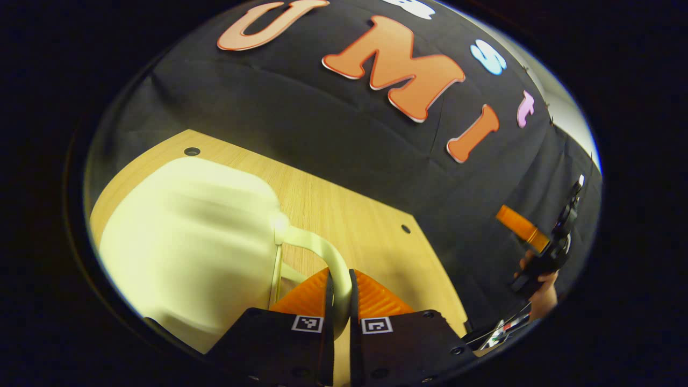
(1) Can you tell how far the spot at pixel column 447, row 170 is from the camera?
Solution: 0.610 m
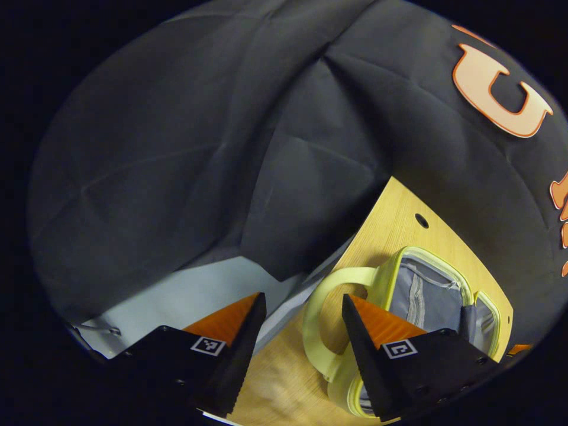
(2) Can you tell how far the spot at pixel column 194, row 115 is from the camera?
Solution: 0.357 m
